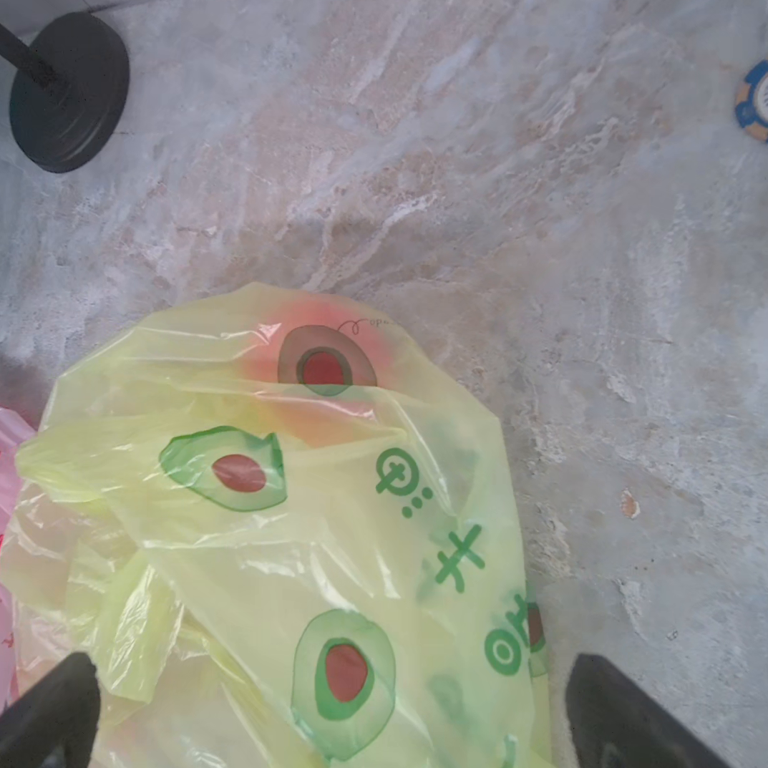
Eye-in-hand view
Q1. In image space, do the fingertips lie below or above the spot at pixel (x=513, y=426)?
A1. below

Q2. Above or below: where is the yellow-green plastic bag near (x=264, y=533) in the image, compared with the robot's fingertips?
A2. above

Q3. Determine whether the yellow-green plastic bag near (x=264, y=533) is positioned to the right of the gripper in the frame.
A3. no

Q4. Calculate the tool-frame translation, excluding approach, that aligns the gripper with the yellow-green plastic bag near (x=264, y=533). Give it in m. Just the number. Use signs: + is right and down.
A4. [-0.025, 0.027]

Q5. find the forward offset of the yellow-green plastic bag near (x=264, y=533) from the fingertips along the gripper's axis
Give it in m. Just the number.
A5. 0.068

